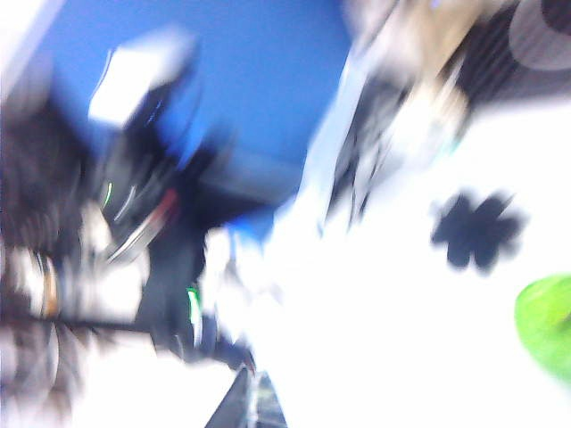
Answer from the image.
(1) From this vantage point, how far off is the spot at pixel (292, 127)?
Solution: 66.4cm
(2) Compare the depth of the spot at pixel (529, 401) and the spot at pixel (372, 44); which is closer to the camera?
Solution: The spot at pixel (529, 401)
(3) How much distance separates the camera from the spot at pixel (428, 45)?
Solution: 48.8cm
(4) distance camera the spot at pixel (500, 403)
Solution: 31.5cm
(5) How far is the spot at pixel (412, 168) from where the picture was taken?
Solution: 50.5cm
